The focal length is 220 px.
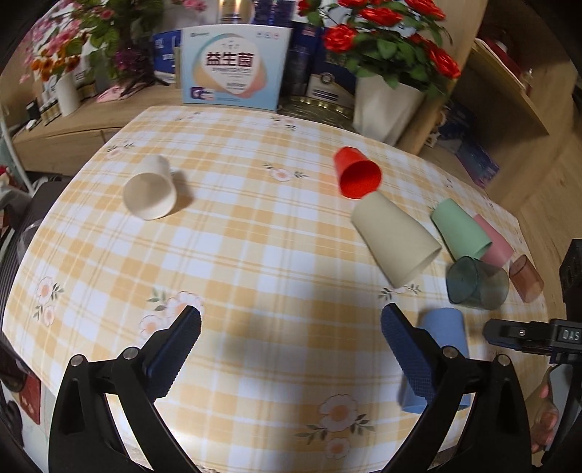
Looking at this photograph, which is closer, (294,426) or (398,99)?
(294,426)

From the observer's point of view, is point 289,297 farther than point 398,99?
No

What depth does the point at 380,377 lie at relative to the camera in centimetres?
17.9

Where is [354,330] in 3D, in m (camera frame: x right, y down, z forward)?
(0.064, 0.088, 0.206)

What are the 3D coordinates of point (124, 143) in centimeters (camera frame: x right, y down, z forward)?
(-31.7, -18.8, 31.2)

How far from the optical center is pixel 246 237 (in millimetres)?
245

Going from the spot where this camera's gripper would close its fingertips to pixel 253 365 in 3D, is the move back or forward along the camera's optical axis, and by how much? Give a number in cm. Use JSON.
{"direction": "forward", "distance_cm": 4.1}

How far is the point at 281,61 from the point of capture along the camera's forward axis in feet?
1.31

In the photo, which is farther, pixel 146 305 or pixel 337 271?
pixel 337 271

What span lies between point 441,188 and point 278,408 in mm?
511

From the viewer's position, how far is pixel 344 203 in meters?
0.31

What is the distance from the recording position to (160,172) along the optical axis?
0.681ft

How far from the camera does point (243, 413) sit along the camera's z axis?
144mm

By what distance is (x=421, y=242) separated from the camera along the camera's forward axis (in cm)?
19.8

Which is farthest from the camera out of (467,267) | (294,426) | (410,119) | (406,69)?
(410,119)

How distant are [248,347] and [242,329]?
1.7cm

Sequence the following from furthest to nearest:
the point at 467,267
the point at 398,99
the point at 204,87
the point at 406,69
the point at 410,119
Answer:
the point at 204,87 → the point at 410,119 → the point at 398,99 → the point at 406,69 → the point at 467,267

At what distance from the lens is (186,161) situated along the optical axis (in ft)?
0.99

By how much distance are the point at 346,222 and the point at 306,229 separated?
0.06 m

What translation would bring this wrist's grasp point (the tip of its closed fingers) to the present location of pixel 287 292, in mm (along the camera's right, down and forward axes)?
(-2, 15, 87)

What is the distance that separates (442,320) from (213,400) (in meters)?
0.23

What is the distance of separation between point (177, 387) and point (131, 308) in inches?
3.47

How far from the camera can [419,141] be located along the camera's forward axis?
1.403 ft

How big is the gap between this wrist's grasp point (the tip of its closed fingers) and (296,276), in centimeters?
9.9

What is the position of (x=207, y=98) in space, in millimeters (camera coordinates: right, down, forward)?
(-221, -387, 482)

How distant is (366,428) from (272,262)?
0.20 meters

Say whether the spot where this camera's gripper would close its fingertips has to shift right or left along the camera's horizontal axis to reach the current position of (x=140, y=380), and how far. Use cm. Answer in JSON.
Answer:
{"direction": "left", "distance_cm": 5.1}
